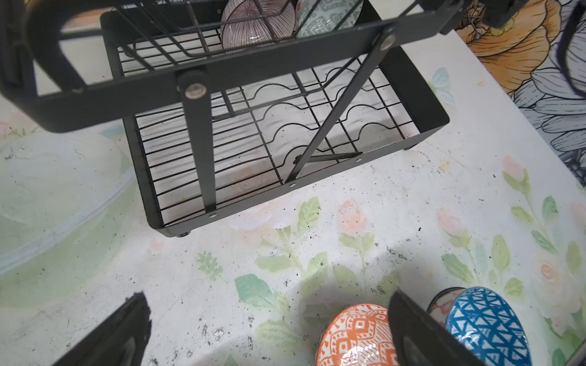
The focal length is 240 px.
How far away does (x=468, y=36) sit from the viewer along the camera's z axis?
0.617 meters

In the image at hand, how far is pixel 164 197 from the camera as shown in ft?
0.973

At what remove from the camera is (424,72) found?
1.632 feet

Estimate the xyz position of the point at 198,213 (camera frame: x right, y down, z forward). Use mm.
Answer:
(-122, 36, 304)

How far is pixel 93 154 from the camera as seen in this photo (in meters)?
0.290

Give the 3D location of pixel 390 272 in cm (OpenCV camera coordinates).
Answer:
(12.9, 11.1, 35.1)

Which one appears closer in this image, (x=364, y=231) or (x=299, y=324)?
(x=299, y=324)

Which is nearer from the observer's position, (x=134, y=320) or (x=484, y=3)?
(x=134, y=320)

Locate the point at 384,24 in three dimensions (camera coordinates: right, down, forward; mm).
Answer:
(43, -71, 117)

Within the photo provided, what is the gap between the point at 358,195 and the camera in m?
0.374

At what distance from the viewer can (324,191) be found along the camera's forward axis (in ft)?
1.185

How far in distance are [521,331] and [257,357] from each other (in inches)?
11.21

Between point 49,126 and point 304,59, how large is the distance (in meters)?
0.104

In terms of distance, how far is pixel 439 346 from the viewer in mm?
78

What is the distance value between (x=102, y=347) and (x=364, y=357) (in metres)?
0.303

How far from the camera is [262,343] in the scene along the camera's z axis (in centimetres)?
28.2

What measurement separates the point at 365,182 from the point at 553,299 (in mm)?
313

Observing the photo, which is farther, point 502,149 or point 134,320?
point 502,149

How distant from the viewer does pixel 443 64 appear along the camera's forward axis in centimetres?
52.0

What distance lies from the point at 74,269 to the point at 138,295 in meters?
0.254

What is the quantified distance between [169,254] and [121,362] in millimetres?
227

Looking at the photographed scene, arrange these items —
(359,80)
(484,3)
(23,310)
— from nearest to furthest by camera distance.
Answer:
(359,80) → (484,3) → (23,310)

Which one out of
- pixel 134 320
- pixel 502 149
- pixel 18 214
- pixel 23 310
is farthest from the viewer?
pixel 502 149
